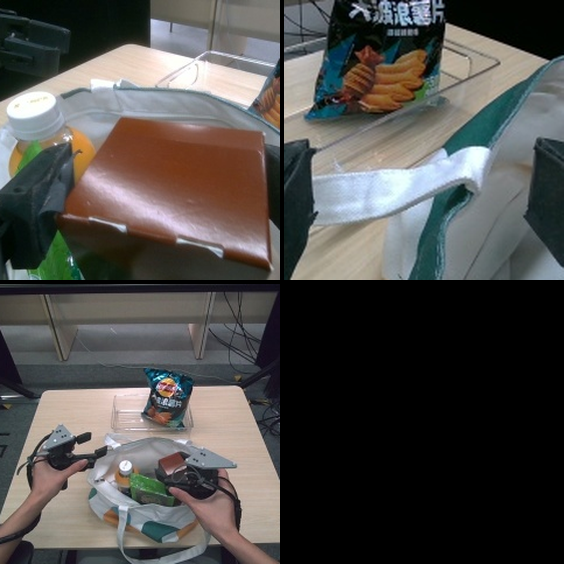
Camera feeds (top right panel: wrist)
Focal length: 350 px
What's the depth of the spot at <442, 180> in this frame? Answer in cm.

14.2 cm

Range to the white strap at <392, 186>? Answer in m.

0.157 m

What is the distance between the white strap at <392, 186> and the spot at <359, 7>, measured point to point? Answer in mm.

210 mm

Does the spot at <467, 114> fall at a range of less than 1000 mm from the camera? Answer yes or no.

yes

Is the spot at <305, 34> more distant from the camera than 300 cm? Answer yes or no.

no

